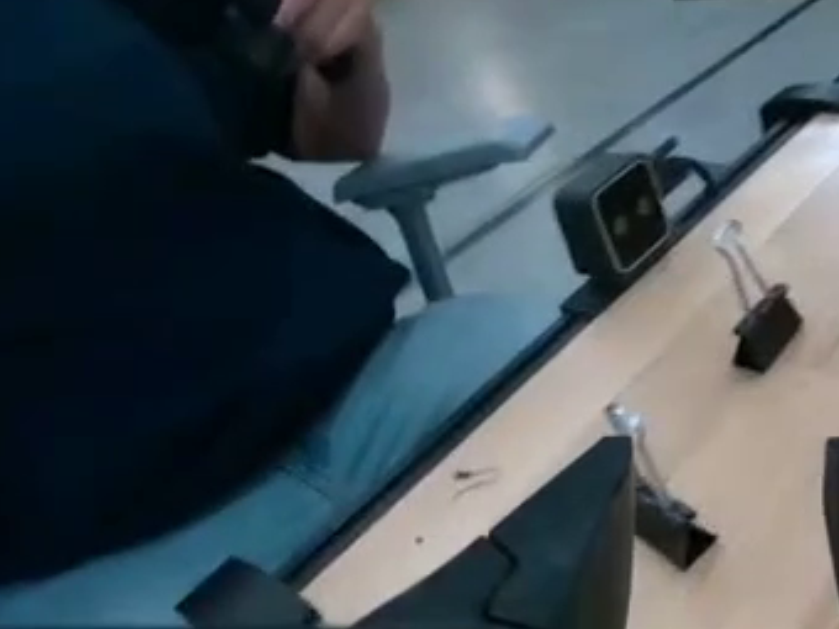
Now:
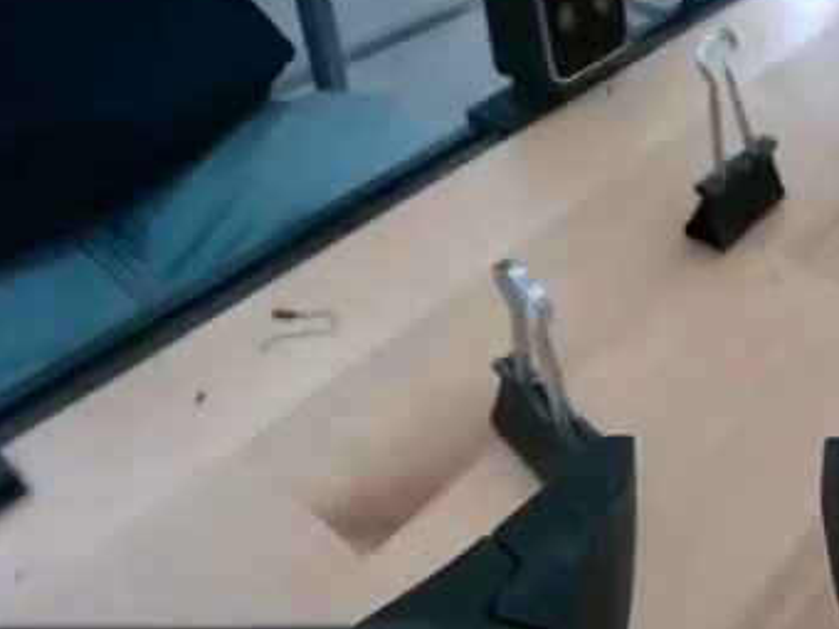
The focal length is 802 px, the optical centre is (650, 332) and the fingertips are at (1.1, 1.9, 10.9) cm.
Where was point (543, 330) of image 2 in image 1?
[641, 444]
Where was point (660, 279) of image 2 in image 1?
[720, 399]
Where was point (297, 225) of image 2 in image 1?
[456, 411]
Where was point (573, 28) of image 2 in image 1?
[626, 232]
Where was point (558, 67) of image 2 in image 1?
[621, 261]
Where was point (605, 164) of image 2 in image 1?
[670, 321]
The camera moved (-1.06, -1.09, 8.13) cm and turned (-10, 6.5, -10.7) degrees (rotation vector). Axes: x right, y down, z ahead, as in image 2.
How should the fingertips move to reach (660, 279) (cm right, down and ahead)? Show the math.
In image 1: (720, 399)
Lens distortion: small
Without the rotation = (720, 399) rotated by (10, -6.5, 10.7) degrees = (629, 263)
Parallax in x = 629 - 660 = -31 px
Pixels from centre = 629 - 650 = -21 px
Depth = (focal length * move right - pixels from centre * move ahead) / parallax = (802 * (-1.06) - (-21) * 8.13) / (-31) = (-850.12 - (-170.73)) / (-31) = -679.39 / (-31) = 21.9 cm
Right of the camera = (x - centre x) * depth / focal length = (660 - 650) * 21.9 / 802 = 0.3 cm
Down from the camera = (y - centre y) * depth / focal length = (279 - 332) * 21.9 / 802 = -1.4 cm
From the fingertips = (right, down, depth) - fingertips = (0.3, -1.4, 21.9) - (1.1, 1.9, 10.9) = (-0.8, -3.3, 11.0) cm
Is that point where the fingertips would close? no
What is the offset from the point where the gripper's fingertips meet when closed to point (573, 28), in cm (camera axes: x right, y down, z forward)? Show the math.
In image 1: (626, 232)
Lens distortion: small
Without the rotation = (626, 232) rotated by (10, -6.5, 10.7) degrees = (565, 73)
Parallax in y = 73 - 28 = 45 px
Pixels from centre = 73 - 332 = -259 px
Depth = (focal length * move down - pixels from centre * move ahead) / parallax = (802 * (-1.09) - (-259) * 8.13) / 45 = (-874.18 - (-2105.67)) / 45 = 1231.49 / 45 = 27.4 cm
Right of the camera = (x - centre x) * depth / focal length = (573 - 650) * 27.4 / 802 = -2.6 cm
Down from the camera = (y - centre y) * depth / focal length = (28 - 332) * 27.4 / 802 = -10.4 cm
From the fingertips = (right, down, depth) - fingertips = (-2.6, -10.4, 27.4) - (1.1, 1.9, 10.9) = (-3.7, -12.3, 16.5) cm
Is that point where the fingertips would close? no
